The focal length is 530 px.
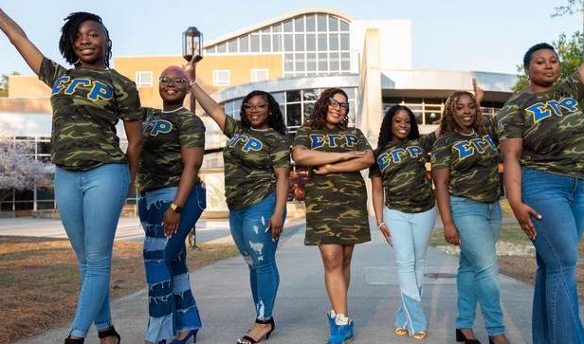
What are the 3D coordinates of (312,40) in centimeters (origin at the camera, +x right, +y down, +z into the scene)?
(216, -1365, 5493)

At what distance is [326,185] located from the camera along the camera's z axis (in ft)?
13.0

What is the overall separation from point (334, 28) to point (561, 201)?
173 ft

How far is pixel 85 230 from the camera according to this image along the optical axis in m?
3.11

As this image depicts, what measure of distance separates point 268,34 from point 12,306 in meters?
53.0

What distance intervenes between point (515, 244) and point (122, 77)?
1064 centimetres

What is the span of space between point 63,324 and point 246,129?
2.40 m

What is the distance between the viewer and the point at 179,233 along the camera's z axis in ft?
12.4

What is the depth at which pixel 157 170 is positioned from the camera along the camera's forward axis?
3753 mm

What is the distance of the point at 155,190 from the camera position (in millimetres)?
3759

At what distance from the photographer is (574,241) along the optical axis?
9.87 feet

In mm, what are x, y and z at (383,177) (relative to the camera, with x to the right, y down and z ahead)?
(742, 46, 4217)

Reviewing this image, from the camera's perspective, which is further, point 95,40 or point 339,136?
point 339,136

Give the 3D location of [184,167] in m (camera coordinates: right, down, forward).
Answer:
(-0.74, -0.03, 3.68)

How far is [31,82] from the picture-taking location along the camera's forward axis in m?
61.9

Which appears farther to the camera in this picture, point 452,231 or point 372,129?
point 372,129

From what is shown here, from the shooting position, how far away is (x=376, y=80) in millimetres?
25146

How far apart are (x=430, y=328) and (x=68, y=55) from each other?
3291 millimetres

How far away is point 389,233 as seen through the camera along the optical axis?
13.9ft

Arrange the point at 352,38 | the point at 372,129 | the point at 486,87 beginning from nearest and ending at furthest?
the point at 372,129 < the point at 486,87 < the point at 352,38

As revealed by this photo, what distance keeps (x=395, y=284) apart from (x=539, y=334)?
10.4ft

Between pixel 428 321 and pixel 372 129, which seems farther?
pixel 372 129

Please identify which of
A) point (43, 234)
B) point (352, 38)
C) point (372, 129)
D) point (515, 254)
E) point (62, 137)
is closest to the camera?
point (62, 137)
